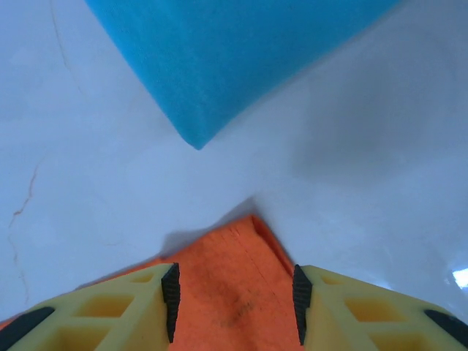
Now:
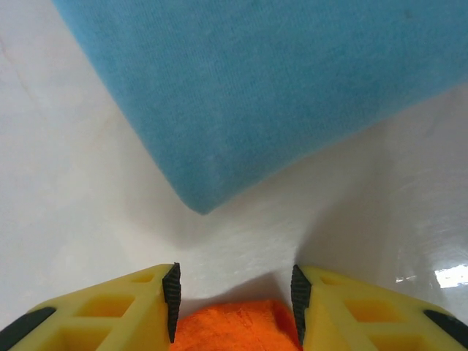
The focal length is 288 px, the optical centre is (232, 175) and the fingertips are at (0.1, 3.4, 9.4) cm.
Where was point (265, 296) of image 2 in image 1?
[248, 211]
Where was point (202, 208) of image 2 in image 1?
[197, 143]
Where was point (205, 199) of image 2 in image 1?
[199, 136]
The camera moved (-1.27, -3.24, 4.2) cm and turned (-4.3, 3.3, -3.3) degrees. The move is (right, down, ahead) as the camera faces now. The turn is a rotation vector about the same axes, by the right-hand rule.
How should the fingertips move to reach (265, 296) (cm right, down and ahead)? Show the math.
Same point in image 1: (248, 211)
Lens distortion: small
Without the rotation = (248, 211) rotated by (4.3, -3.3, 3.3) degrees = (230, 190)
Shift in y = 190 - 296 = -106 px
Pixels from centre = 190 - 175 = 15 px
Depth = (focal length * move down - pixels from centre * move ahead) / shift = (288 * (-3.24) - 15 * 4.2) / (-106) = (-933.12 - 63) / (-106) = -996.12 / (-106) = 9.4 cm
Right of the camera = (x - centre x) * depth / focal length = (265 - 232) * 9.4 / 288 = 1.1 cm
Down from the camera = (y - centre y) * depth / focal length = (296 - 175) * 9.4 / 288 = 3.9 cm
Offset = (right, down, depth) - fingertips = (1.1, 3.9, 9.4) - (0.1, 3.4, 9.4) = (1.0, 0.5, 0.0) cm
Between the fingers? yes
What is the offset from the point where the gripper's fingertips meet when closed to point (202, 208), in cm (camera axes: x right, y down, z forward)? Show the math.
Same point in image 1: (197, 143)
Lens distortion: small
Without the rotation = (197, 143) rotated by (4.3, -3.3, 3.3) degrees = (182, 118)
Shift in y = 118 - 208 = -90 px
Pixels from centre = 118 - 175 = -57 px
Depth = (focal length * move down - pixels from centre * move ahead) / shift = (288 * (-3.24) - (-57) * 4.2) / (-90) = (-933.12 - (-239.4)) / (-90) = -693.72 / (-90) = 7.7 cm
Right of the camera = (x - centre x) * depth / focal length = (202 - 232) * 7.7 / 288 = -0.8 cm
Down from the camera = (y - centre y) * depth / focal length = (208 - 175) * 7.7 / 288 = 0.9 cm
Offset = (right, down, depth) - fingertips = (-0.8, 0.9, 7.7) - (0.1, 3.4, 9.4) = (-0.9, -2.5, -1.7) cm
Between the fingers? no
